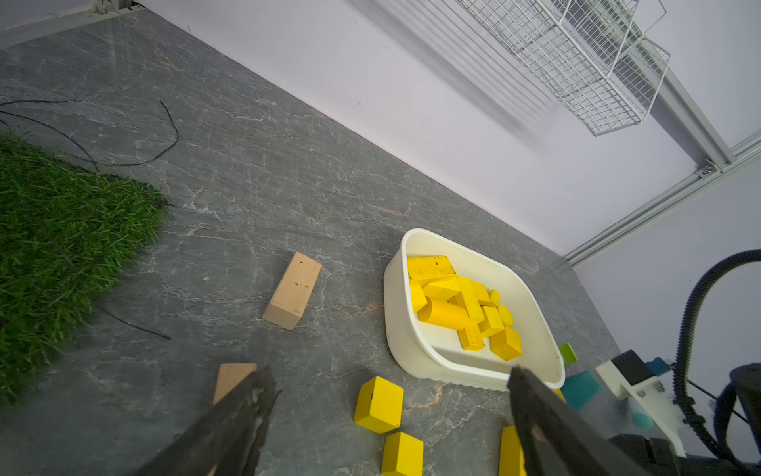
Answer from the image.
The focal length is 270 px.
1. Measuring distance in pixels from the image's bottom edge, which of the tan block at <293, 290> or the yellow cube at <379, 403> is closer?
the yellow cube
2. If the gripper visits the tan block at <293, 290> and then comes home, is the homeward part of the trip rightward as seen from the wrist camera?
yes
